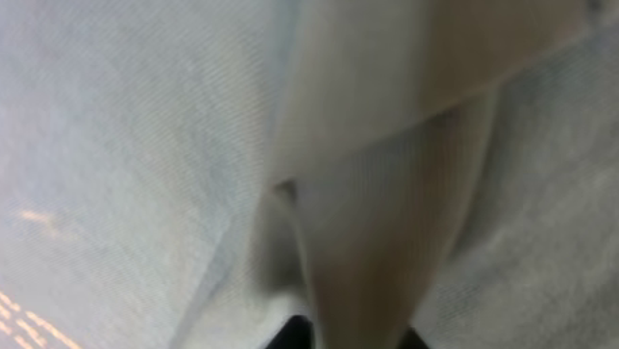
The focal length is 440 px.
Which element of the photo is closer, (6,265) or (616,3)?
(616,3)

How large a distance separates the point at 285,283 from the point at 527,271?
55mm

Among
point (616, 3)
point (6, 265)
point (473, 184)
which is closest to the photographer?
point (616, 3)

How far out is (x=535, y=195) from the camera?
7.7 centimetres

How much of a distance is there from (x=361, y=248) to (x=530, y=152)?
38 millimetres

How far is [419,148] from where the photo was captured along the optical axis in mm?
77

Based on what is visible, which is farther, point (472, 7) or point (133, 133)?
point (133, 133)

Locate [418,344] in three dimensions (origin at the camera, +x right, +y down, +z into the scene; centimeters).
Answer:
(1.9, 3.0, 7.5)

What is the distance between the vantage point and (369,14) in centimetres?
6.8

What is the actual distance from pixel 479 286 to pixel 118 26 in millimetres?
90

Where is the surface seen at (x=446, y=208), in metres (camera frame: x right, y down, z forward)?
(0.026, 0.007, 0.082)

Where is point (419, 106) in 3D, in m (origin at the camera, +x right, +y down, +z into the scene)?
(0.019, -0.012, 0.073)

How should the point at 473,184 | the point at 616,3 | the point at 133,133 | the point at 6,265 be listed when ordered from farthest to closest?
the point at 6,265
the point at 133,133
the point at 473,184
the point at 616,3

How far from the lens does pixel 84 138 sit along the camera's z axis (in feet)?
0.348

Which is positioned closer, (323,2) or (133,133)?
(323,2)

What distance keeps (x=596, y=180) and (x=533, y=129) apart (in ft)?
0.050

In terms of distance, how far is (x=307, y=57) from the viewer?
77 mm

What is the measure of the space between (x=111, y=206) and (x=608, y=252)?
11.3cm

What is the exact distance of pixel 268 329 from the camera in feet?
0.385

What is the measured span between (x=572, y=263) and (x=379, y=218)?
3.9cm

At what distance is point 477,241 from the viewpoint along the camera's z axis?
0.084m

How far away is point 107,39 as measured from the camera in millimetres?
92

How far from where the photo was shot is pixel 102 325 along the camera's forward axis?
14.3cm
